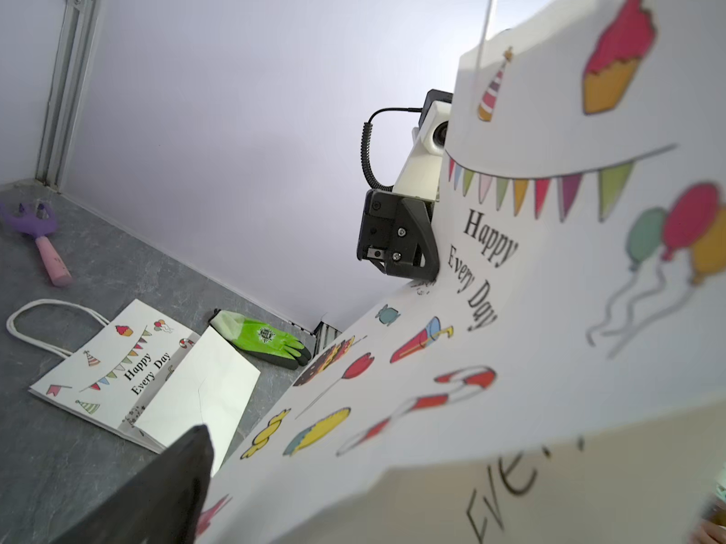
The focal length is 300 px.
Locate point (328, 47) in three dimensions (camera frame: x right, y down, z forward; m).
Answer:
(-0.069, -0.414, 0.595)

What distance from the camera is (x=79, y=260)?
573mm

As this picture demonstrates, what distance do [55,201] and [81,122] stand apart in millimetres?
166

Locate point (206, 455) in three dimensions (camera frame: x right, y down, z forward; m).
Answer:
(-0.049, 0.053, 0.094)

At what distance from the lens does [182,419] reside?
472 millimetres

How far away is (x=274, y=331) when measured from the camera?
72.5cm

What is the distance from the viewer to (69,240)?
59.0 cm

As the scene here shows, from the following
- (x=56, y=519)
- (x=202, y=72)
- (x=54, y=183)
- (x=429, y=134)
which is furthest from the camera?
(x=54, y=183)

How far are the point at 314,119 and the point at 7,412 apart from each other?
63.9 centimetres

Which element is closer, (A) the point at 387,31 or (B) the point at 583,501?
(B) the point at 583,501

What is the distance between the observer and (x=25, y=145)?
59.7 centimetres

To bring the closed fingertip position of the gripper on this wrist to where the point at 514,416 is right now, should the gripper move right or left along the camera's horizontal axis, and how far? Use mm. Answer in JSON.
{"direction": "right", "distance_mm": 42}

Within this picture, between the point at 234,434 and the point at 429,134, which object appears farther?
the point at 234,434

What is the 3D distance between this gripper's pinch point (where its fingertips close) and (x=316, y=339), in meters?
0.769

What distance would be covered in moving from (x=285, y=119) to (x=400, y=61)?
0.851 ft

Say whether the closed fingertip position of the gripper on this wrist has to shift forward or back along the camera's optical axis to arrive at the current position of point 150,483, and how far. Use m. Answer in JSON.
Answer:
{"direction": "back", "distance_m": 0.025}

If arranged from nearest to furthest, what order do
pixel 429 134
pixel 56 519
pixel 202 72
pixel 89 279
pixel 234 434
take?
pixel 429 134 < pixel 56 519 < pixel 234 434 < pixel 89 279 < pixel 202 72

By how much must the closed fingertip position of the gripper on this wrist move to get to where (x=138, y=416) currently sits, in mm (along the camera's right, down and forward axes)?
(-333, 152, 354)

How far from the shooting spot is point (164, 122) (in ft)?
2.088

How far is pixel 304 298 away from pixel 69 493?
53.7cm

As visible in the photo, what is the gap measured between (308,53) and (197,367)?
23.53 inches

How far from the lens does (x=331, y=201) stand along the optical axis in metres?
0.720

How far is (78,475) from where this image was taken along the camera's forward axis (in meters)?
0.372

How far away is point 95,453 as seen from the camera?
0.397m

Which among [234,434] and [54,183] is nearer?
[234,434]

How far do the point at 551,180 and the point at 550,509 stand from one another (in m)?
0.083

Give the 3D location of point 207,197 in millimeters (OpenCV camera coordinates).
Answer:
(-361, -163, 700)
